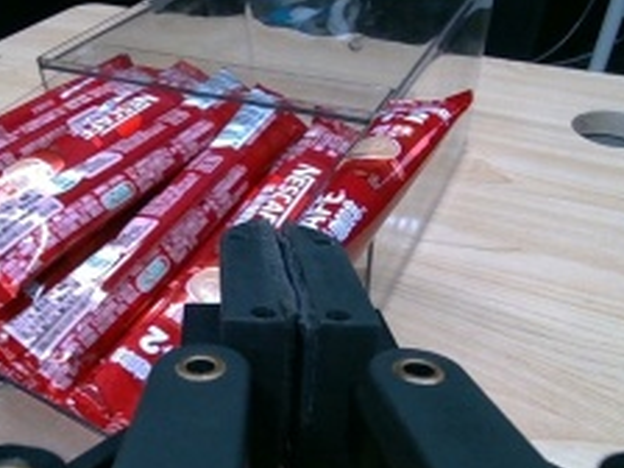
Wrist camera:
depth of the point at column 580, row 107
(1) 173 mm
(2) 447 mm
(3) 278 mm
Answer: (2) 447 mm
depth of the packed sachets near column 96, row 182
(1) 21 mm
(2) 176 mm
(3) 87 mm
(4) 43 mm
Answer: (2) 176 mm
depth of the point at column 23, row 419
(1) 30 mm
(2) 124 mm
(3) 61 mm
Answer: (2) 124 mm
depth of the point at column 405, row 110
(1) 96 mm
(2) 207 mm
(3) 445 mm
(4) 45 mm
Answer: (2) 207 mm
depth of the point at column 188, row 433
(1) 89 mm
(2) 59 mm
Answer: (2) 59 mm
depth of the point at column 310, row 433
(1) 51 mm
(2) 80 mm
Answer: (2) 80 mm
